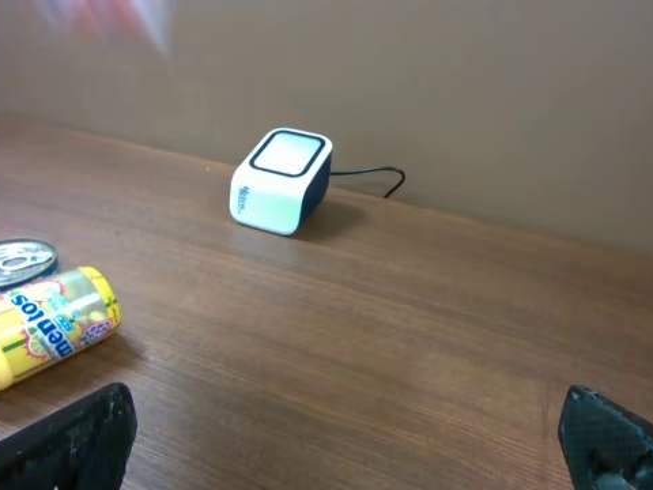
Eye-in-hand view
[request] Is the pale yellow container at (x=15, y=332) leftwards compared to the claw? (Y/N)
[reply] Y
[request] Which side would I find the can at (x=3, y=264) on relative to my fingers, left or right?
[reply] left
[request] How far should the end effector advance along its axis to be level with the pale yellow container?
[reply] 152 mm
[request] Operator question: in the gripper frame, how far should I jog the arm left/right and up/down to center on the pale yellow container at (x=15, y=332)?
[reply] left: 209 mm; down: 93 mm
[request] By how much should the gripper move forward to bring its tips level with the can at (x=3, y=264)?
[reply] 241 mm
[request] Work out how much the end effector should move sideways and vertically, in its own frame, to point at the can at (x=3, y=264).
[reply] left: 281 mm; down: 91 mm
